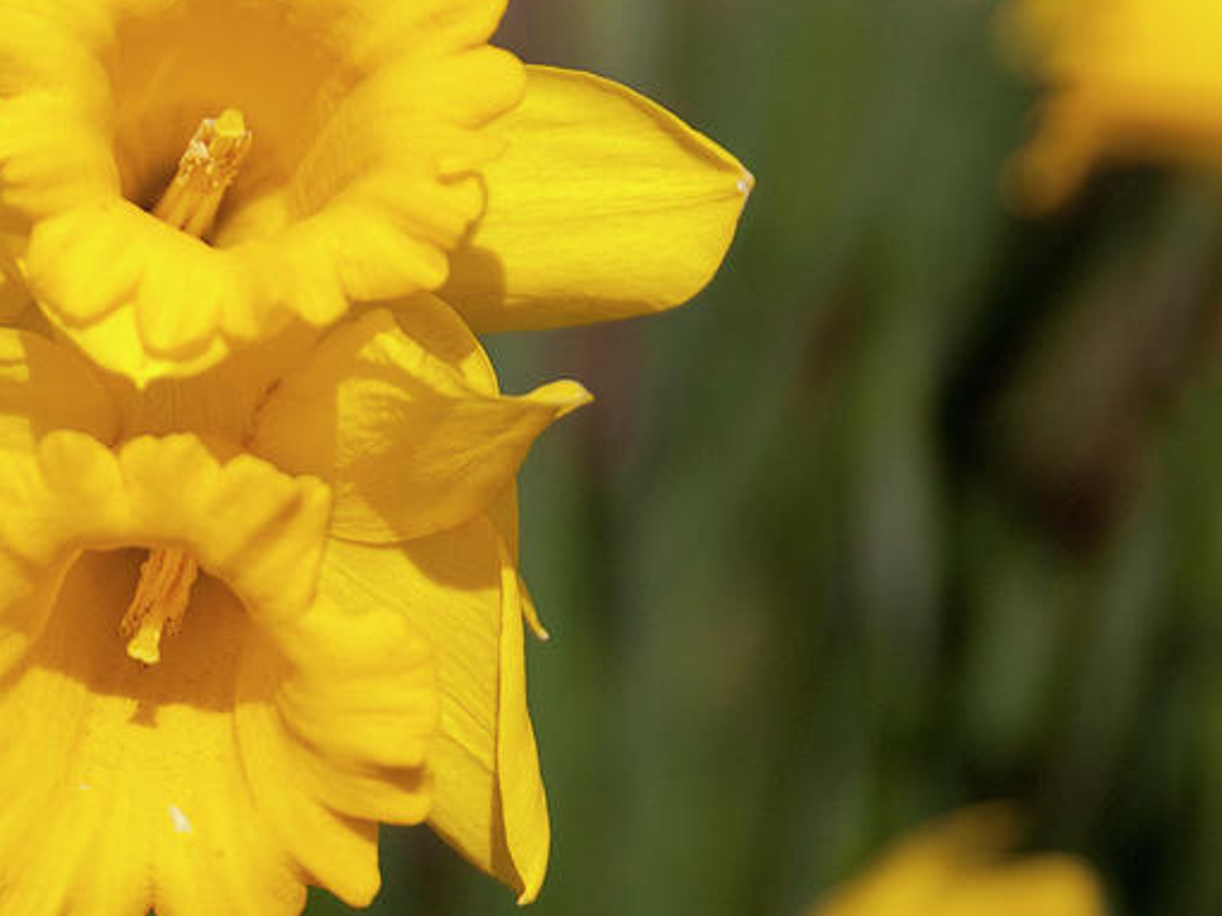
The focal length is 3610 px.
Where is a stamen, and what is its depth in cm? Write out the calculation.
Pixel: (204, 173)
Opposite edges: (178, 228), (237, 111)
Size in the image = √((237 - 178)² + (228 - 111)²) = 131 px
Actual size ≈ 1.2 cm
Depth = focal length × actual size / size in the image = 3610 × 1.2 / 131 = 33.1 cm
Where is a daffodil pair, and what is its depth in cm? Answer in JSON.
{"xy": [178, 383], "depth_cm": 30.5}
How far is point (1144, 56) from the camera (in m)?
0.505
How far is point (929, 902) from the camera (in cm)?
48.5
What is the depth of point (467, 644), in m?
0.309
